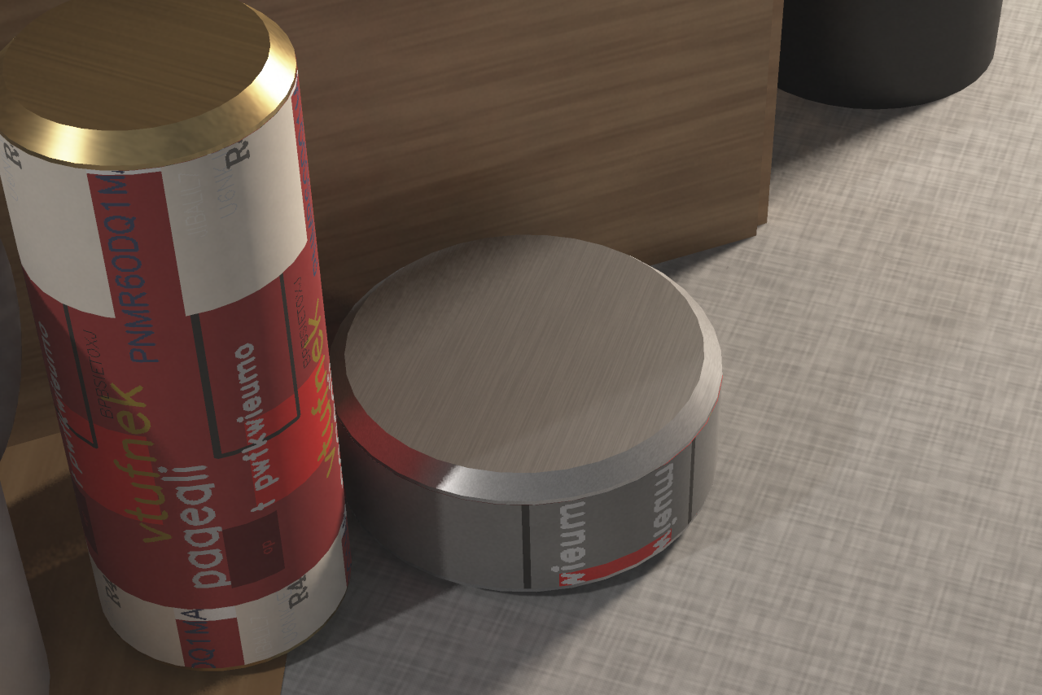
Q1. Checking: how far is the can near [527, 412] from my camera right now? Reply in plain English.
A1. The depth is 42.1cm.

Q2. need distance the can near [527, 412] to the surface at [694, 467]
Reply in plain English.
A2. Around 3.8cm, point to point.

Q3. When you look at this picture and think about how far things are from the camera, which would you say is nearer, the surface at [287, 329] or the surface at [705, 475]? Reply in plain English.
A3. The surface at [287, 329] sits closer.

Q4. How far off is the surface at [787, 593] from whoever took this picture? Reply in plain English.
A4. 42.9cm from the camera.

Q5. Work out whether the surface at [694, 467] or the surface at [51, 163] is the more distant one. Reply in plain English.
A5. The surface at [694, 467] is farther.

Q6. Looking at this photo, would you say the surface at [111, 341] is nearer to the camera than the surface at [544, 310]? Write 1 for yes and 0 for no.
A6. 1

